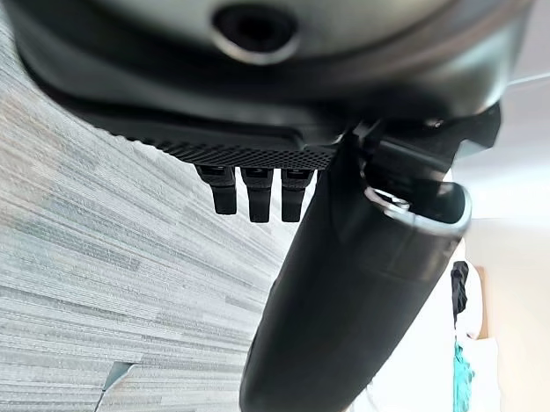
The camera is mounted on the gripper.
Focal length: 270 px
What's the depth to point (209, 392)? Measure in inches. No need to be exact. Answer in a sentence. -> In this image, the depth of point (209, 392) is roughly 37 in.
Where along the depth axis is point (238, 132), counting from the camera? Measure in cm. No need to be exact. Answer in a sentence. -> From the viewpoint of this photo, point (238, 132) is 6 cm away.
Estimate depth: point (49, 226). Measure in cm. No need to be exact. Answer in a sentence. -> Point (49, 226) appears at a camera distance of 60 cm.
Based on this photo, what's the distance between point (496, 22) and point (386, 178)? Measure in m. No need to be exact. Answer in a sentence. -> From point (496, 22) to point (386, 178) it is 0.03 m.
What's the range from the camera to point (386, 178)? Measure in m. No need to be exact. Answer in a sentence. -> Measured from the camera, point (386, 178) is 0.06 m away.
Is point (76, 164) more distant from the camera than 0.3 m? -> yes
